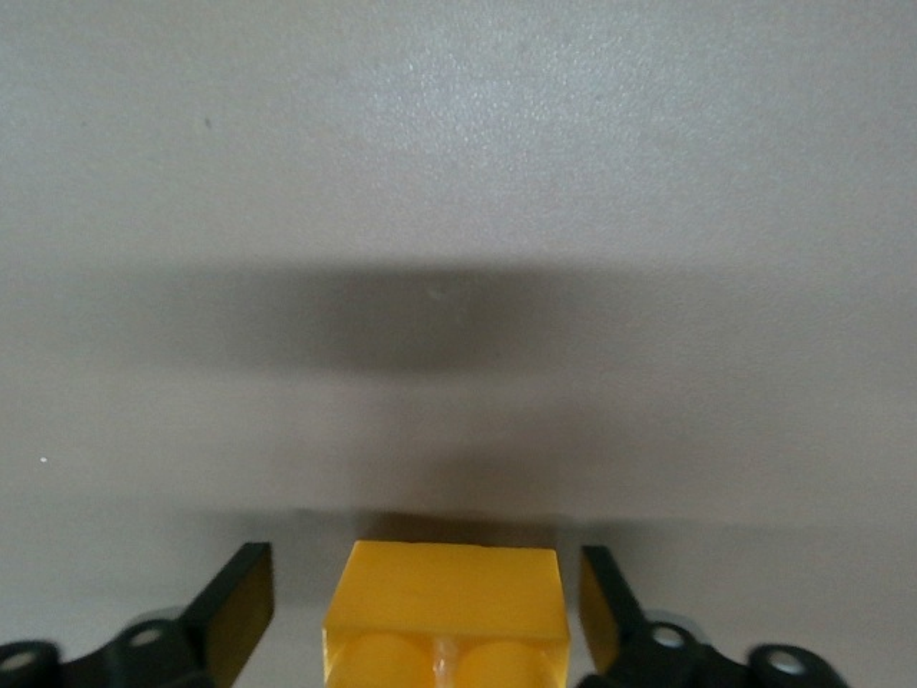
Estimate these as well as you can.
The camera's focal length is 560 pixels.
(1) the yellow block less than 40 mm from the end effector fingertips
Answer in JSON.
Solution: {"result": true}
